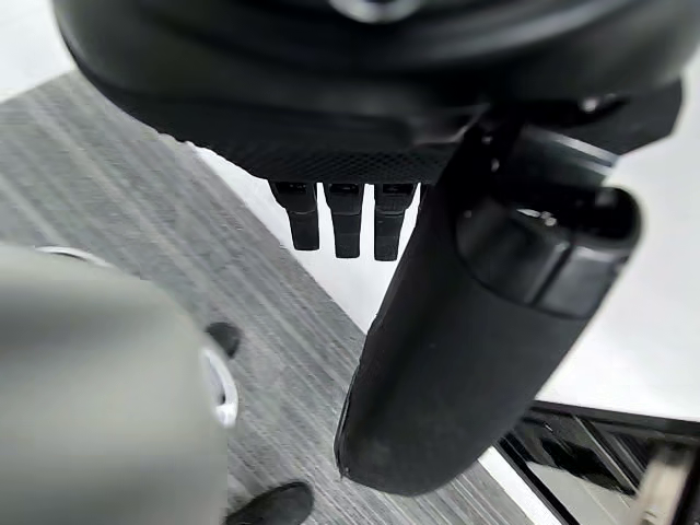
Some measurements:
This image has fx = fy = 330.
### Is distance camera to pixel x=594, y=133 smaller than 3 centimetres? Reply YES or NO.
NO

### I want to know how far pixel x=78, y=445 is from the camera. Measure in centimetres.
14.1

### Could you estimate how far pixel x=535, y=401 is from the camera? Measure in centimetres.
39.5

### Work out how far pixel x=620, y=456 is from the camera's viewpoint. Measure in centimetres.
33.8

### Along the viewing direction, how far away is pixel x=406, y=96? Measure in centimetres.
4.5

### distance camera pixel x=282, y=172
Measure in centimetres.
7.5

